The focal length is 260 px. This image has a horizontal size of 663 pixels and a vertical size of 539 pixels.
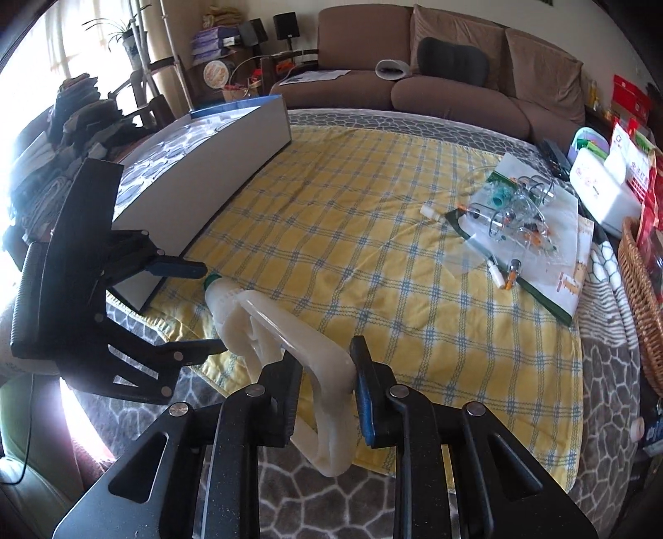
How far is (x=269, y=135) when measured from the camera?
38.7 cm

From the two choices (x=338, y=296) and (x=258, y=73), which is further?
(x=258, y=73)

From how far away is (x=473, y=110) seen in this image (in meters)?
0.756

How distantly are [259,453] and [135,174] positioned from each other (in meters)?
0.437

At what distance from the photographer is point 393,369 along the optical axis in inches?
7.04

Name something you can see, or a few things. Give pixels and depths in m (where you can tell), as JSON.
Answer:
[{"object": "wicker basket", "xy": [642, 290]}, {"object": "white box", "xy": [601, 191]}, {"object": "brown sofa", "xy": [456, 91], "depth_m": 0.785}, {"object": "big loop handle", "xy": [315, 344], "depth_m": 0.097}, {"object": "long grey box", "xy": [207, 166], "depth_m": 0.286}]

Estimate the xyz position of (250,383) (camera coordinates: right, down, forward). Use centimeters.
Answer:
(-6.0, 8.6, 18.5)

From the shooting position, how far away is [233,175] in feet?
1.114

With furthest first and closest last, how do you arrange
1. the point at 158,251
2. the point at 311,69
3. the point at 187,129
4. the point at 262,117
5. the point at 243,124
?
the point at 311,69
the point at 187,129
the point at 262,117
the point at 243,124
the point at 158,251

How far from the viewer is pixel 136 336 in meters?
0.128

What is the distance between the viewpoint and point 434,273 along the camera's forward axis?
234mm

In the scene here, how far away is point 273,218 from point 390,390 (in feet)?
0.890

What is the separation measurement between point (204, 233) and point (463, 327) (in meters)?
0.317

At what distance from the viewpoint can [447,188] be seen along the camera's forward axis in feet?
1.049

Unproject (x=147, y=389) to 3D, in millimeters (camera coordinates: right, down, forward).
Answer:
(-107, 69, 114)

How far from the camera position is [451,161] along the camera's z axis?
1.213 ft

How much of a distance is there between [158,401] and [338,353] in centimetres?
11.7

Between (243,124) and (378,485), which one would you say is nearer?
(378,485)
